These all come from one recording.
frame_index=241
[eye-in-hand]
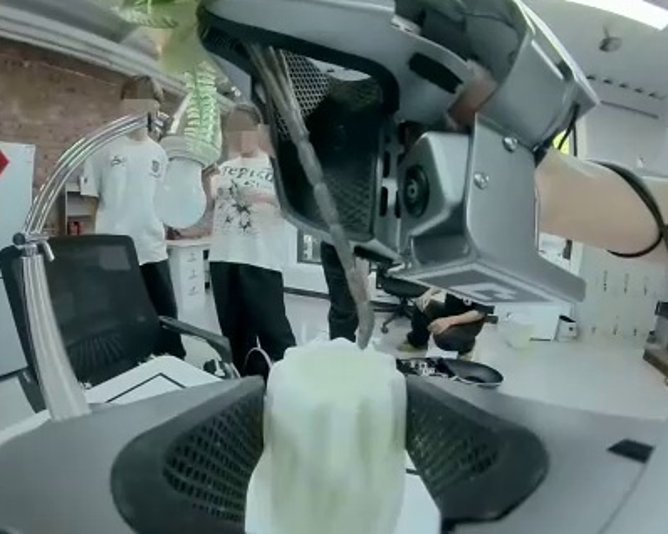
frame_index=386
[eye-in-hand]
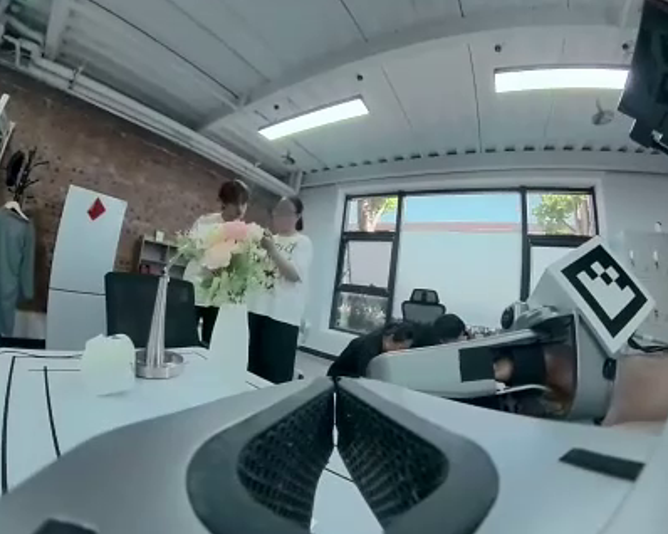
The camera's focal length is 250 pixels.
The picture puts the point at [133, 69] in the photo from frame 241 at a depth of 1683 millimetres.
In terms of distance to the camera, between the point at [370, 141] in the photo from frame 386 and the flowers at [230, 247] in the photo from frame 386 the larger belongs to the point at [370, 141] in the photo from frame 386.
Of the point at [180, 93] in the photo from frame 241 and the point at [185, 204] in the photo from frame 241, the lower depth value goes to the point at [185, 204] in the photo from frame 241.
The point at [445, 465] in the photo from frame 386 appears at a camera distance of 65 millimetres.
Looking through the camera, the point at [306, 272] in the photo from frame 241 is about 3440 millimetres away.
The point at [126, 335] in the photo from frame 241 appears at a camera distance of 713 millimetres.
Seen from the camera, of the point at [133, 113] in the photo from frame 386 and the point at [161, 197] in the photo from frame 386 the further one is the point at [161, 197] in the photo from frame 386.
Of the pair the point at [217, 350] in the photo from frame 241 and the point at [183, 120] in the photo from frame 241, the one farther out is the point at [217, 350] in the photo from frame 241.
